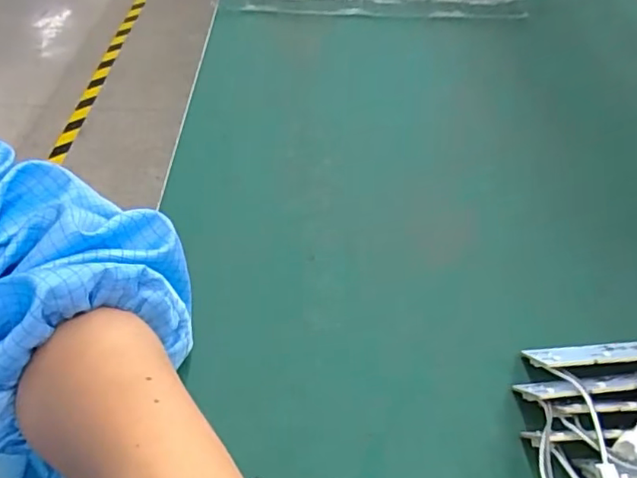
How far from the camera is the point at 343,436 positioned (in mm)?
255

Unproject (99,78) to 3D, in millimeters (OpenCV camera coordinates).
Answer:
(-725, -528, 1841)

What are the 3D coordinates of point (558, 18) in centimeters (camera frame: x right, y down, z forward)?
(24.4, -22.6, 61.8)

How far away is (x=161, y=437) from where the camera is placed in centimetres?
17.3

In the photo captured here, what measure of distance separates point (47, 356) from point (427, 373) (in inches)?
6.81

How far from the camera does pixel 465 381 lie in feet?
0.92

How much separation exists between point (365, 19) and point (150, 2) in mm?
1939

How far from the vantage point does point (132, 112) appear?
1.86 meters

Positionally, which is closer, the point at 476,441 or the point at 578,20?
the point at 476,441

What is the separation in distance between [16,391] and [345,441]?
13.9 centimetres

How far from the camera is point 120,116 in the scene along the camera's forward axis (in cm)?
185.5

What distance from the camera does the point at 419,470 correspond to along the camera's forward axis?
24.6 cm

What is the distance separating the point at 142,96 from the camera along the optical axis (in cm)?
186.5

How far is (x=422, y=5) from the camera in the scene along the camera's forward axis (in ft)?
1.98

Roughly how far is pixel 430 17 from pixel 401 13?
2.9 centimetres

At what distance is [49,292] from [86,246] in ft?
0.11

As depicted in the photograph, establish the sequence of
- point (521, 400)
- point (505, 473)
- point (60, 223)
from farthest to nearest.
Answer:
point (521, 400)
point (505, 473)
point (60, 223)

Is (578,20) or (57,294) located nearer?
(57,294)

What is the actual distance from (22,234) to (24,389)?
62 mm

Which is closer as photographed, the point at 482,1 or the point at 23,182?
the point at 23,182

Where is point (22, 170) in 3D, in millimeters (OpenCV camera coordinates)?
(-135, -31, 251)

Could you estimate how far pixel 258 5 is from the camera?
592 mm

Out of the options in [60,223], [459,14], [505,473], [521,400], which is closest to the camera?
[60,223]
